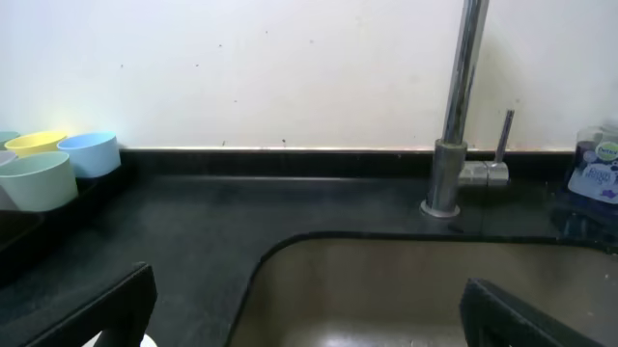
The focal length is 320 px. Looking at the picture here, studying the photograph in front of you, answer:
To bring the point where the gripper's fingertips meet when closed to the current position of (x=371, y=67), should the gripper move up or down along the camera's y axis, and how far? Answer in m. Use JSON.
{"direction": "up", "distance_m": 0.172}

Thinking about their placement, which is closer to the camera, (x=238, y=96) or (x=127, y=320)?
(x=127, y=320)

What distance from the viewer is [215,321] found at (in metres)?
0.26

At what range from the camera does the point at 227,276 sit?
0.30 meters

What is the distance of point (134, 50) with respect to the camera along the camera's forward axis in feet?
1.42

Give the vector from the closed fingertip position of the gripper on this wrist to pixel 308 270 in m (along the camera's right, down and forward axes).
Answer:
(-0.001, 0.061, 0.204)

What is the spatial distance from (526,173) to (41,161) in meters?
0.63

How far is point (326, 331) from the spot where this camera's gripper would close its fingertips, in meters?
0.18

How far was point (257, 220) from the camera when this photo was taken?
36.9 cm

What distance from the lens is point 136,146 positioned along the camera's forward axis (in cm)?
49.4

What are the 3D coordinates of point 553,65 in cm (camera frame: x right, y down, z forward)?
(29.9, -13.7, 38.2)

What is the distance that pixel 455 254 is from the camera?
302mm

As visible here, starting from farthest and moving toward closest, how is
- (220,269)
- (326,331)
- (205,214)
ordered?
1. (205,214)
2. (220,269)
3. (326,331)

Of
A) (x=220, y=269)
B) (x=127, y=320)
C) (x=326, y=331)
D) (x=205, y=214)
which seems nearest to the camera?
(x=127, y=320)

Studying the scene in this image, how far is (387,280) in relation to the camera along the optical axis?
0.28 meters

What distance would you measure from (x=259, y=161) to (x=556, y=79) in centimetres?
40.2

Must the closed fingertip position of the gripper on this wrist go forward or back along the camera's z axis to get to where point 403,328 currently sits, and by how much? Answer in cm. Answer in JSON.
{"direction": "forward", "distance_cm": 14.9}

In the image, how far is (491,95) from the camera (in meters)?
0.41

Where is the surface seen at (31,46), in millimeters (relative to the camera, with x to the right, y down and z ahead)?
(-395, -185, 444)

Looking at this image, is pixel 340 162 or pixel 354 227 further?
pixel 340 162

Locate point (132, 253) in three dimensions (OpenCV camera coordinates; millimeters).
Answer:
(-188, 82, 334)

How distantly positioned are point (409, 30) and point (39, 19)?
0.50 metres

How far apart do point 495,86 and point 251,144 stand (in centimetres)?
34.0

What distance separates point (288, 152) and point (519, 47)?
12.62 inches

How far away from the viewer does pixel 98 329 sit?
0.238ft

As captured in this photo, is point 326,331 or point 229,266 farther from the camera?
point 229,266

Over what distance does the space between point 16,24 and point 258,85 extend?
343mm
